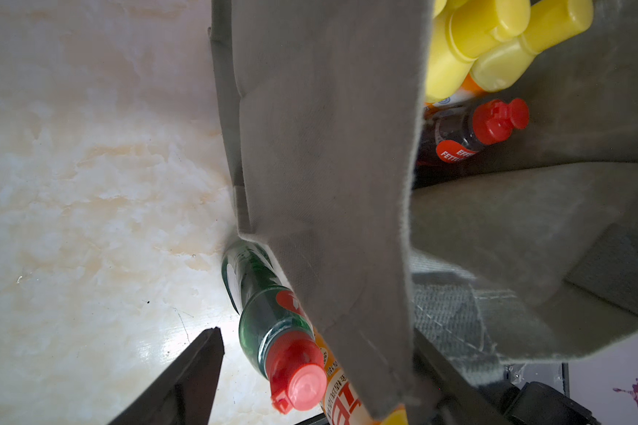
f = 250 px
Tell me the width of the red cap near [294, 357] in the real world. 2.9 centimetres
